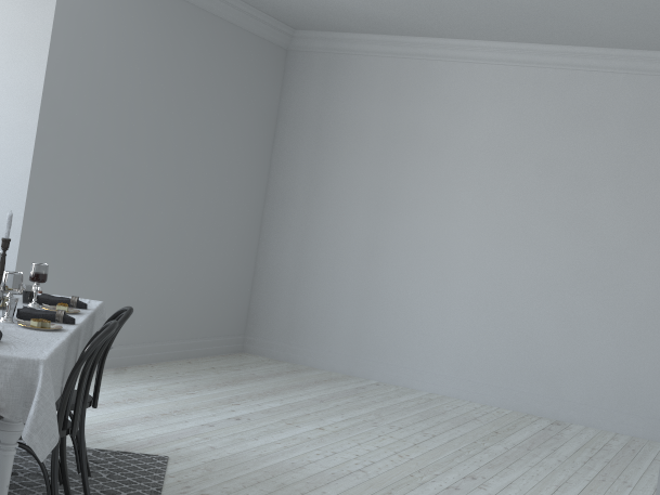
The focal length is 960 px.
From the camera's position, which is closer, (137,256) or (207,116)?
(137,256)

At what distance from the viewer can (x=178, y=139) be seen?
844cm

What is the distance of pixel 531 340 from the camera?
8.73 m

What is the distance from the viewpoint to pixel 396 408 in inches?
316

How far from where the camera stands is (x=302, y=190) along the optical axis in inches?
385

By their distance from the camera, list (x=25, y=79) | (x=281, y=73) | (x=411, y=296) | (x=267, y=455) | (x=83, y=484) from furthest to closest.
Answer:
(x=281, y=73) → (x=411, y=296) → (x=25, y=79) → (x=267, y=455) → (x=83, y=484)

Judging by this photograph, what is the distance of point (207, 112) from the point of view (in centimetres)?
878

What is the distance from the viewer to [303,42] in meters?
9.77

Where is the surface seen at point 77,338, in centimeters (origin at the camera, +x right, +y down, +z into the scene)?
(-110, 40, 426)

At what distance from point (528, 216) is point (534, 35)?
1.64 m

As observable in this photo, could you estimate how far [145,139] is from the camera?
802cm

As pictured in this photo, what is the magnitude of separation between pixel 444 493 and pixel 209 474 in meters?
1.36

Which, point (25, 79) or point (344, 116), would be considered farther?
point (344, 116)

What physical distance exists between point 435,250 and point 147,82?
3.11 m

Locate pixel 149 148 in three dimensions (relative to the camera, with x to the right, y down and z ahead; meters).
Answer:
(-1.51, -0.83, 8.08)

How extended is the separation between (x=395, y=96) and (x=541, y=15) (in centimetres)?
211

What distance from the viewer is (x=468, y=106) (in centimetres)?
906

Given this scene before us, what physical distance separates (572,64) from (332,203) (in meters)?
2.70

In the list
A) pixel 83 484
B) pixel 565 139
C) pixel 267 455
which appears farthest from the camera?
pixel 565 139

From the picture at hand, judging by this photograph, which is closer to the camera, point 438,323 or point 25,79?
point 25,79

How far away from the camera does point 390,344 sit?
932cm

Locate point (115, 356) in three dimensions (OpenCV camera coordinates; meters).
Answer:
(-1.78, 0.90, 8.08)

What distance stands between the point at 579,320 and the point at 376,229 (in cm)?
214
